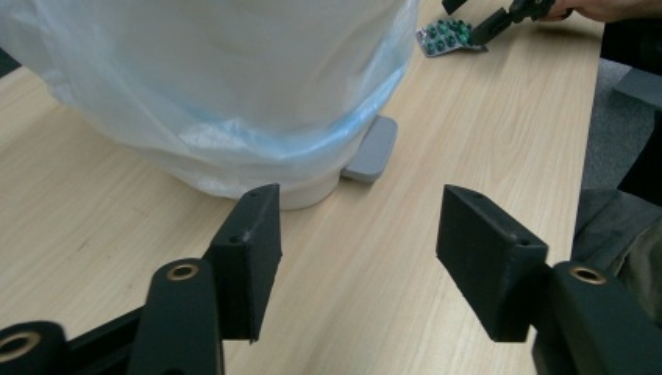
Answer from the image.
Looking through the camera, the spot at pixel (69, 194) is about 12 inches away.
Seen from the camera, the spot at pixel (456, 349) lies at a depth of 9 inches.
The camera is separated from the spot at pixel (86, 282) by 10 inches.
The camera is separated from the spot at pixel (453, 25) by 17 inches.
